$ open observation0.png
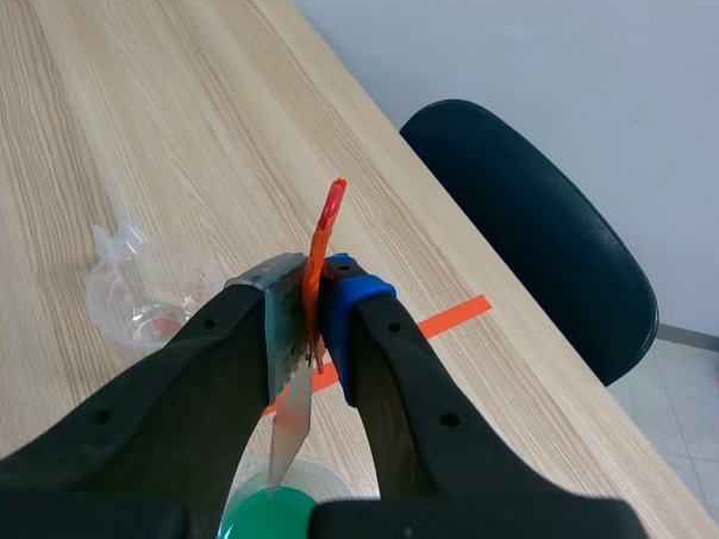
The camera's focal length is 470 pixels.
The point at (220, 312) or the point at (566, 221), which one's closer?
The point at (220, 312)
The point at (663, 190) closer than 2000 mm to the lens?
Yes
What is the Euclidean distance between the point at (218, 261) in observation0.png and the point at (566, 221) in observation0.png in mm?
Roughly 416 mm
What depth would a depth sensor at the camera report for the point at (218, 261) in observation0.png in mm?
Roughly 469 mm
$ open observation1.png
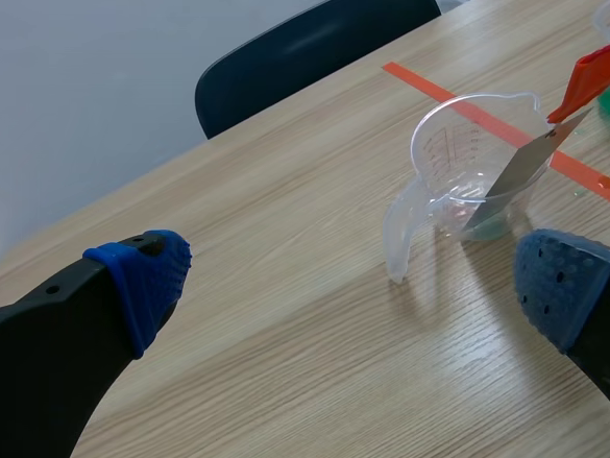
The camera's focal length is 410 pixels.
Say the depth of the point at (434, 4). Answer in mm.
Roughly 668 mm
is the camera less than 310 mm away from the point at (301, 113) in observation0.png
No
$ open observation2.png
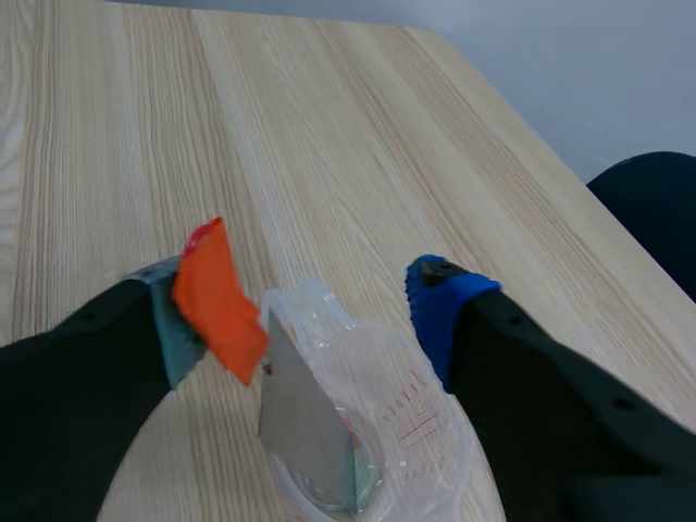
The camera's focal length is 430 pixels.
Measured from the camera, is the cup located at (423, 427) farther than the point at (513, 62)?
No
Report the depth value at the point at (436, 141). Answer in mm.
Roughly 485 mm
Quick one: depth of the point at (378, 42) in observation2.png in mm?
Roughly 606 mm
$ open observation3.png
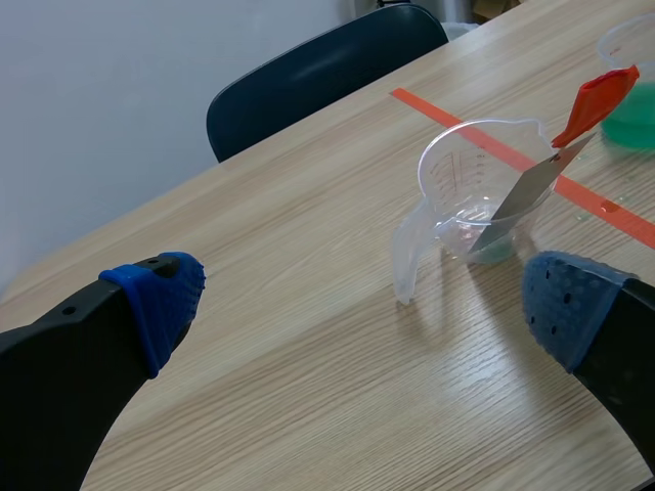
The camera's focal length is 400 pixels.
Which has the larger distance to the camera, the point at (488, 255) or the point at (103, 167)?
The point at (103, 167)
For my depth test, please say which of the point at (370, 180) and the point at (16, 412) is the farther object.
The point at (370, 180)
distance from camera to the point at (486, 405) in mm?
Roughly 258 mm
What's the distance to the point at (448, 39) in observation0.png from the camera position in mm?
Roughly 840 mm
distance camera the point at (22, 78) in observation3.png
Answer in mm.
Roughly 647 mm
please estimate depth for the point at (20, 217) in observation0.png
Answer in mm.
Roughly 434 mm
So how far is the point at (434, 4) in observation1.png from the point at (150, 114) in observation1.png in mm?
Roughly 616 mm
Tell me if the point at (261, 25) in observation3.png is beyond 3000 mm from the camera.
No
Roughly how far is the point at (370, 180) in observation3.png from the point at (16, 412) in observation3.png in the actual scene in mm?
Roughly 435 mm
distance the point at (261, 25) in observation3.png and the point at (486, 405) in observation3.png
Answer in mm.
Roughly 1400 mm
